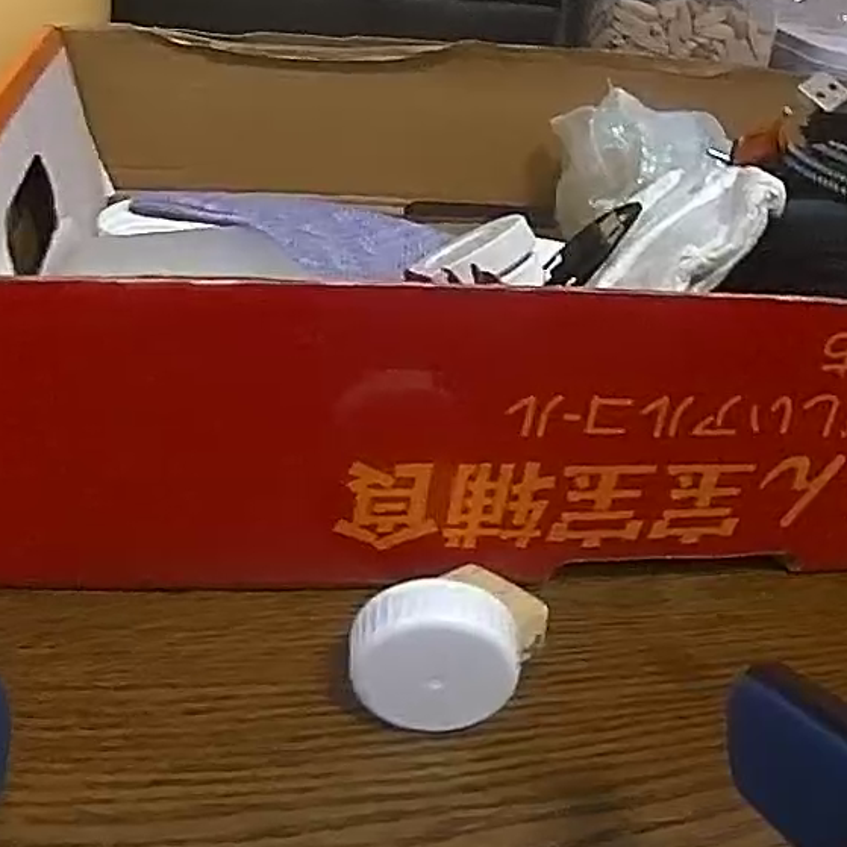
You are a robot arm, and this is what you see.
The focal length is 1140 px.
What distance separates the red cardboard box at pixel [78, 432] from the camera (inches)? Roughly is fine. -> 8 in
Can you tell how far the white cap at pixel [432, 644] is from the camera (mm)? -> 185 mm
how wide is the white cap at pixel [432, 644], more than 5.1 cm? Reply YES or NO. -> NO
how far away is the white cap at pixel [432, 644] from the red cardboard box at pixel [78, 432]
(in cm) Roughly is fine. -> 8 cm
